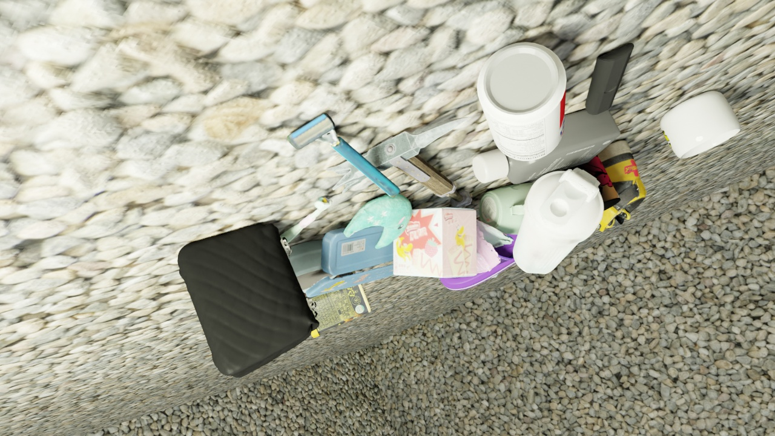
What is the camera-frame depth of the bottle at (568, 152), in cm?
69.4
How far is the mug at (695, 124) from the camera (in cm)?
84.0
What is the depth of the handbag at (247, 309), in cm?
64.7
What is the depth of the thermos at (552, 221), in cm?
76.8
